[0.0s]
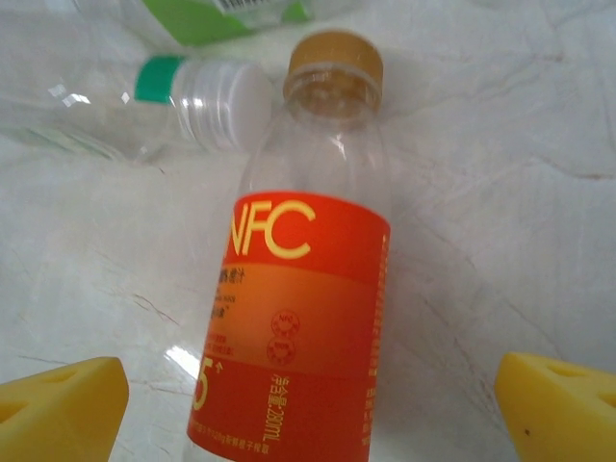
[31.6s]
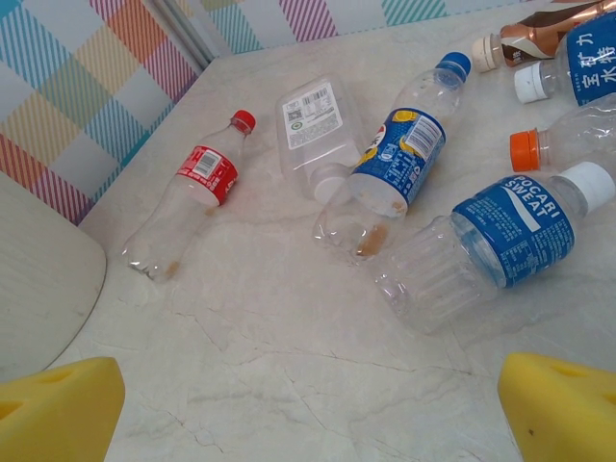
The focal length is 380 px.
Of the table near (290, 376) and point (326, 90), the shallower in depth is the table near (290, 376).
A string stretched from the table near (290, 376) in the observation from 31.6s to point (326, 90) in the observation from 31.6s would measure 294 mm.
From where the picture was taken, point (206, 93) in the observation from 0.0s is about 151 mm away.
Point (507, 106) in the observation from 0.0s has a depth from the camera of 160 mm.
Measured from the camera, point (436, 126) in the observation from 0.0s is 167 mm away.
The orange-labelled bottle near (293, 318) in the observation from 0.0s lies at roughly 105 mm from the camera.
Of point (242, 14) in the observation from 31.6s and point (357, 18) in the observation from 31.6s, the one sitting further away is point (242, 14) in the observation from 31.6s.
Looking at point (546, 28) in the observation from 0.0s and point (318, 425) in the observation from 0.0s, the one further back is point (546, 28) in the observation from 0.0s.
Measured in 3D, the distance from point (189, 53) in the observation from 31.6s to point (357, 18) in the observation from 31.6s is 395 mm.
